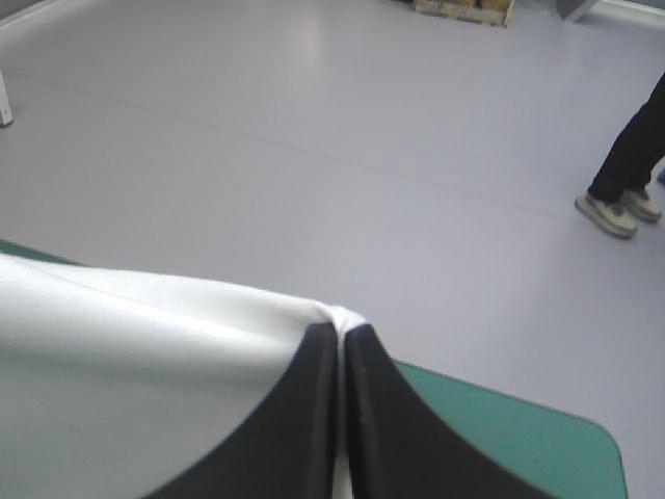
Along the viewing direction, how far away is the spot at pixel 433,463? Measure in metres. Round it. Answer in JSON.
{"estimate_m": 0.07}
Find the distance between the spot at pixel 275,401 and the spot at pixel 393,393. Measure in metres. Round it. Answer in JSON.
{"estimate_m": 0.02}
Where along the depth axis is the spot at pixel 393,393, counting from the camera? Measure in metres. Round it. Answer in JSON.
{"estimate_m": 0.09}
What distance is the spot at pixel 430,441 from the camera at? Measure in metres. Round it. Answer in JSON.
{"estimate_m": 0.07}
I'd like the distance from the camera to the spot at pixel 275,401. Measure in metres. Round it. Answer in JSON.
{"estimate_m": 0.08}
